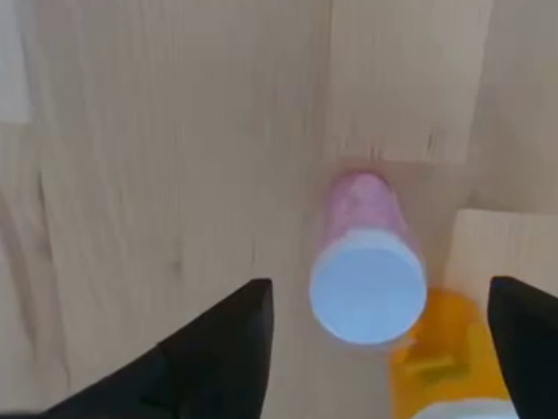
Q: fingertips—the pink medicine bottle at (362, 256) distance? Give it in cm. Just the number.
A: 1.1
